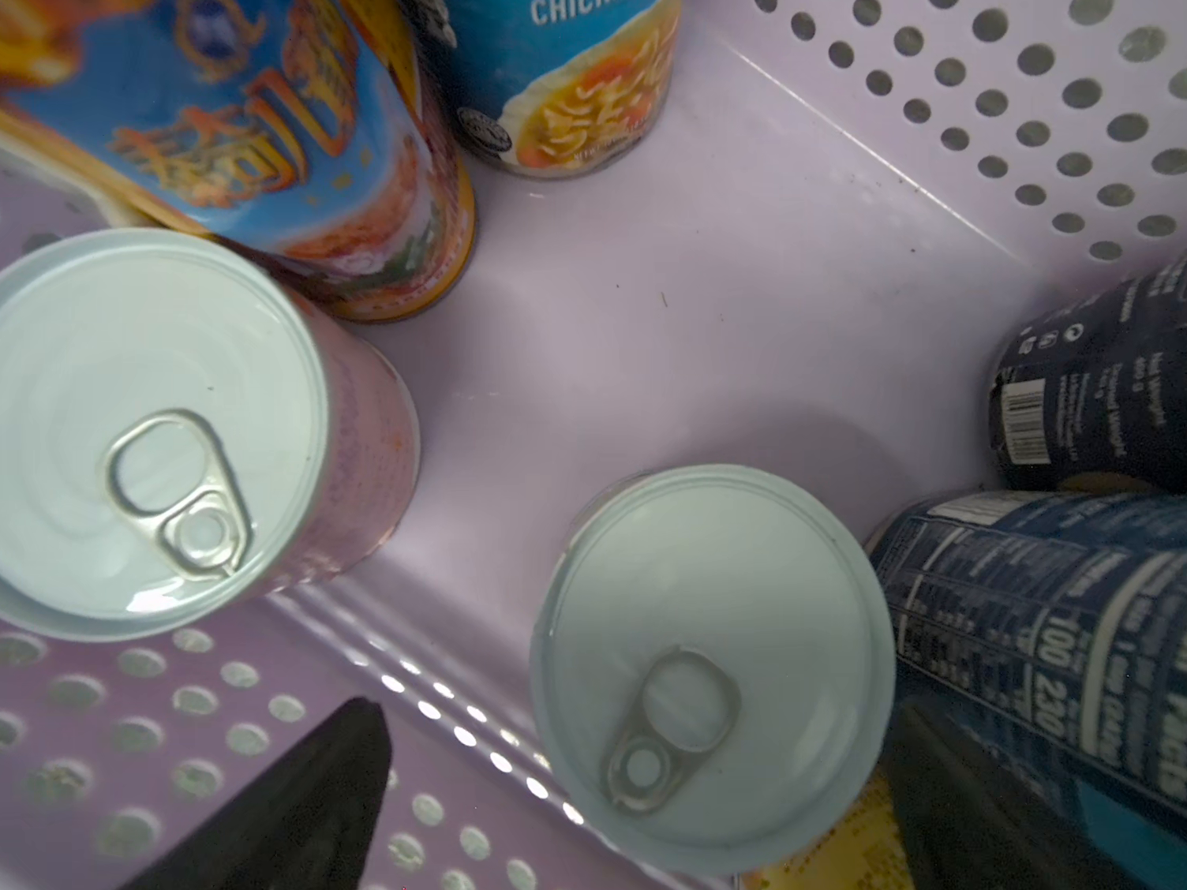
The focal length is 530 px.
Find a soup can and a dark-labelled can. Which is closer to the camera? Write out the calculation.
Soup can: pixel (162, 441), depth ≈ 10.5 cm
Dark-labelled can: pixel (1145, 642), depth ≈ 8.3 cm
Compare the depths: 8.3 < 10.5
Closer to the camera: dark-labelled can
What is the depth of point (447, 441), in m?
0.167
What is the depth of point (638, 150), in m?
0.180
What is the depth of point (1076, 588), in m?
0.098
